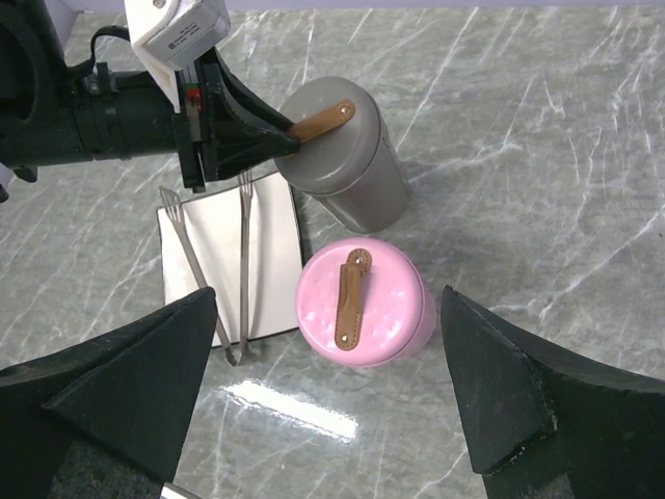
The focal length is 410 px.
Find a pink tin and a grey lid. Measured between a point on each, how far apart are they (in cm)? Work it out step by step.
Pink tin: at (398, 317), depth ~ 32.0 cm
Grey lid: at (330, 161), depth ~ 35.8 cm
Offset in the image plane ~ 14.0 cm
Depth offset = 35.8 - 32.0 = 3.8 cm
Straight-line distance = sqrt(offset in the image plane**2 + depth offset**2) = sqrt(14.0**2 + 3.8**2) = 14.5 cm
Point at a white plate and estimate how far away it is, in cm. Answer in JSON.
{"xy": [211, 215], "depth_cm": 58.2}
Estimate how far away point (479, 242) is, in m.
0.471
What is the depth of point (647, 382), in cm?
7.1
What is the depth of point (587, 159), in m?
0.456
